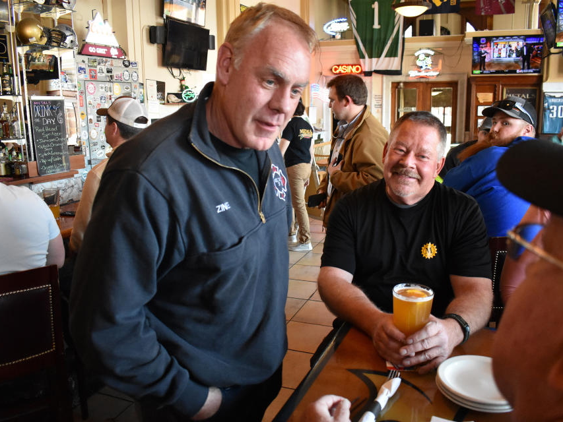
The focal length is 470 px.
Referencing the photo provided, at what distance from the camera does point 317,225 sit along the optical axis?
6.85m

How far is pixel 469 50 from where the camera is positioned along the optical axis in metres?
12.5

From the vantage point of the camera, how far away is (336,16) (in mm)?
15095

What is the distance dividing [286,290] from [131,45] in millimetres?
5447

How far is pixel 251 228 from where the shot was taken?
128 cm

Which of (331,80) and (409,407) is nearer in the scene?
(409,407)

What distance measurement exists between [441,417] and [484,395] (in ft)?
0.39

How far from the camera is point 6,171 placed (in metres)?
4.40

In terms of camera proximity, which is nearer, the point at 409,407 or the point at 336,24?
the point at 409,407

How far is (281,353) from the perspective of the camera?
147 cm

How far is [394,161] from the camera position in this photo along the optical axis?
189cm

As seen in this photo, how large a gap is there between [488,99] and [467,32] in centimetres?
175

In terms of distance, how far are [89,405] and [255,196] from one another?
1977 mm

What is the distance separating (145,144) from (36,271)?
1.13 meters

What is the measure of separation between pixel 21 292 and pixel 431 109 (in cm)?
1305

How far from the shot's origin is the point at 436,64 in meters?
12.6

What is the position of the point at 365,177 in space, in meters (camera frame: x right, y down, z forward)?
(0.55, -0.22, 3.04)

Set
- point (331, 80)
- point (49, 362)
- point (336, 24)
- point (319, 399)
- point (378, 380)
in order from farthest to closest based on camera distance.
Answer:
point (336, 24), point (331, 80), point (49, 362), point (378, 380), point (319, 399)

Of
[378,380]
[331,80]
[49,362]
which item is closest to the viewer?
[378,380]

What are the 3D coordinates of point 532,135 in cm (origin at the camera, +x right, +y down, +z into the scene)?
(169, -51, 316)

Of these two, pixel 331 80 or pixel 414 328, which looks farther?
pixel 331 80

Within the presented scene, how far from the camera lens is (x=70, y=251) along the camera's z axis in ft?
8.88

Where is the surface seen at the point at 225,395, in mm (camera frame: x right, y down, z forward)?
(-158, 523, 1326)
